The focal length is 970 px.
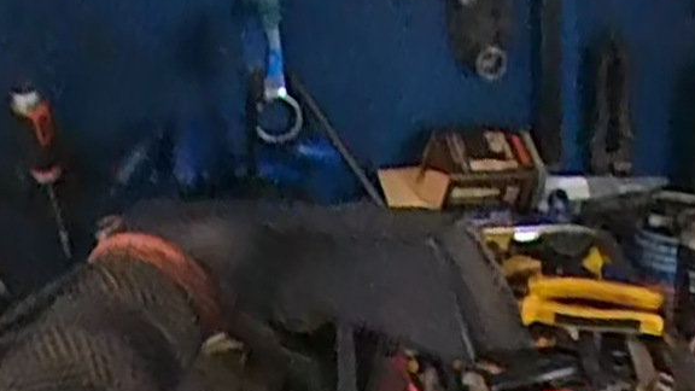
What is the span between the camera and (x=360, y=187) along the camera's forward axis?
104.0 cm

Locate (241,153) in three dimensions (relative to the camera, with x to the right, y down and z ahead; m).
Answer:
(-0.114, -0.045, 1.061)

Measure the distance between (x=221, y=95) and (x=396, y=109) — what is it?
190 mm

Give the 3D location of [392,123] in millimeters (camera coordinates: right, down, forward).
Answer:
(51, -81, 1091)

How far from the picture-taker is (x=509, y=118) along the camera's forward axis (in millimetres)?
1139

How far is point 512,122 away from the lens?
1142mm

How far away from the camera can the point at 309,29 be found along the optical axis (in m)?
1.068

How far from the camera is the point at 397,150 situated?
111.1 cm

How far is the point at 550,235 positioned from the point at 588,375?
0.843 feet

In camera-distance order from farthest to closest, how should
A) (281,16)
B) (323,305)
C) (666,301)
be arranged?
(323,305)
(281,16)
(666,301)

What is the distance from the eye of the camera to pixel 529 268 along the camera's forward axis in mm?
946

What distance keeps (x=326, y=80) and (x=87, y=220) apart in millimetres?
302

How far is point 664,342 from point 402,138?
0.394 m

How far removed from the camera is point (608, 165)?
1161mm

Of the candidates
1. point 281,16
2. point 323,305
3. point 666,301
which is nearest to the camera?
point 666,301

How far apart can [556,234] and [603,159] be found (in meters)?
0.185

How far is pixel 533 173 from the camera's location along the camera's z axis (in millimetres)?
1078

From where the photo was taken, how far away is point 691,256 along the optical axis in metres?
0.806

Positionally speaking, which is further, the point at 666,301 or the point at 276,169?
the point at 276,169

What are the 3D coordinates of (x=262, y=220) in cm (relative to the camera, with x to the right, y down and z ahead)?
(-9.4, 2.7, 108.7)

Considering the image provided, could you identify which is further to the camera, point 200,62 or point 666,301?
point 200,62

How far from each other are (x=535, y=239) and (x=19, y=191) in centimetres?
53.6

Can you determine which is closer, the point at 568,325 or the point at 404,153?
the point at 568,325
